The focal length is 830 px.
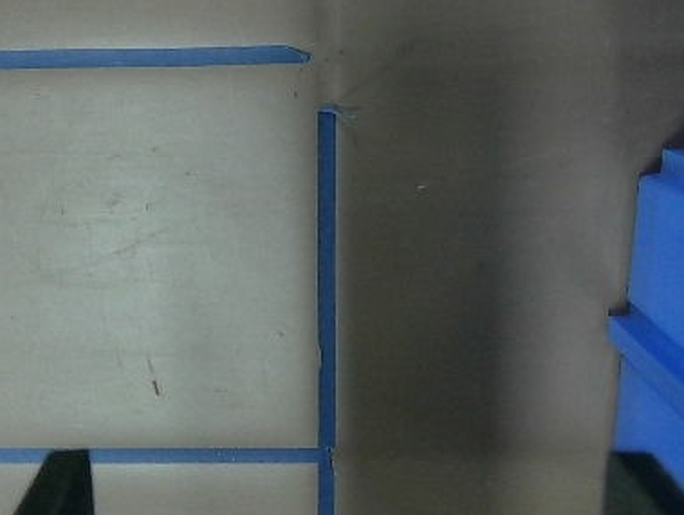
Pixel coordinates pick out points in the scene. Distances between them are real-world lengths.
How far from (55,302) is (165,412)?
93mm

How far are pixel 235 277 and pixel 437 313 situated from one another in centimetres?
11.8

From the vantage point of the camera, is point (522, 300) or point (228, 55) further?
point (522, 300)

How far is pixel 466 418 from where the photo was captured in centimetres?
51.1

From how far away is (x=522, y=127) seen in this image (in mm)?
463

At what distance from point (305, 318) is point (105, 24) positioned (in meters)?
0.201

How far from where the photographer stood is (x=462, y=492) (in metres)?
0.524

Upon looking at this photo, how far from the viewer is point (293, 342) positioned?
1.616 feet

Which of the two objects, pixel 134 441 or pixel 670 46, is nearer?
pixel 670 46

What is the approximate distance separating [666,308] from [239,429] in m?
0.248

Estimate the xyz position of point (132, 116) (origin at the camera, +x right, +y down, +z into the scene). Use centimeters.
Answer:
(-11.6, -7.8, 45.1)

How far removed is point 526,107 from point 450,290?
110 mm

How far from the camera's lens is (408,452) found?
20.29 inches

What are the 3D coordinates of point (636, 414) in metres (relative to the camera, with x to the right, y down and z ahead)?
(0.163, 0.087, 0.492)

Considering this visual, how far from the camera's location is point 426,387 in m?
0.504

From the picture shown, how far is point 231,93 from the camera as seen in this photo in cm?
45.0

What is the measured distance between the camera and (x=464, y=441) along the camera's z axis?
1.689 feet

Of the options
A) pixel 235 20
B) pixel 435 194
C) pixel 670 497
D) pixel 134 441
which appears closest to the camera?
pixel 670 497

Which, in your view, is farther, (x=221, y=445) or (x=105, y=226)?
(x=221, y=445)

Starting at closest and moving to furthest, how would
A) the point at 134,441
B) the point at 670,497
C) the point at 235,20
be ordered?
the point at 670,497 < the point at 235,20 < the point at 134,441

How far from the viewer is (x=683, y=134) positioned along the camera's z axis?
1.534 ft

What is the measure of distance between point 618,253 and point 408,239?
0.117m

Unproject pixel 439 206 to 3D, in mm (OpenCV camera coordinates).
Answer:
(54, -29, 473)
